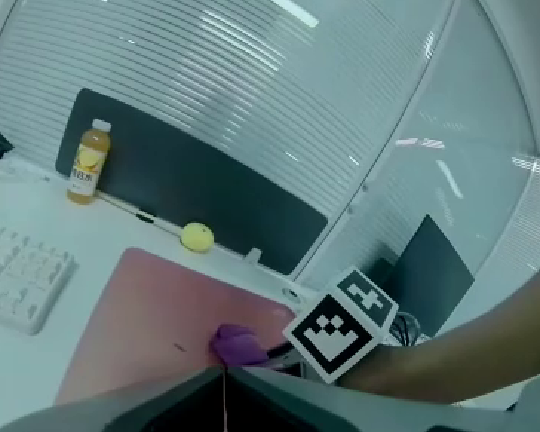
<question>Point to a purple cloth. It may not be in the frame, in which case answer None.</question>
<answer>236,343</answer>
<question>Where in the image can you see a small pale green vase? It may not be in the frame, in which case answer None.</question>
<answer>None</answer>
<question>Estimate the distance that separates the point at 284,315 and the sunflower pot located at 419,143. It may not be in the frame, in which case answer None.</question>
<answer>None</answer>
